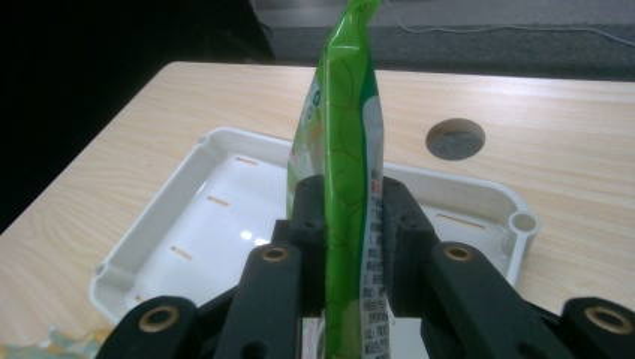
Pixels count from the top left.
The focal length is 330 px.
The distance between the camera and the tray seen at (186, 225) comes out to 34 centimetres.
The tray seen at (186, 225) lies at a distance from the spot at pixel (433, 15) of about 144 centimetres.
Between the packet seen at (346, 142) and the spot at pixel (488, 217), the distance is 20 centimetres.
